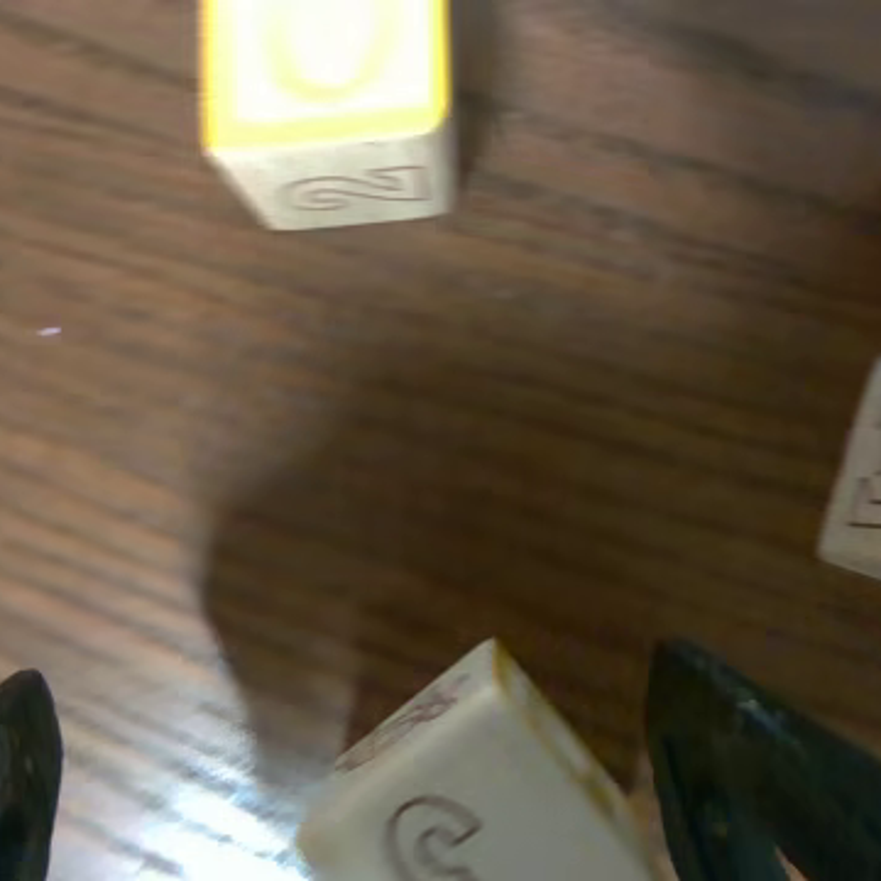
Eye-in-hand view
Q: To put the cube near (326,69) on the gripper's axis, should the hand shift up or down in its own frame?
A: Up.
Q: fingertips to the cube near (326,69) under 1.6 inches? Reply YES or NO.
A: NO.
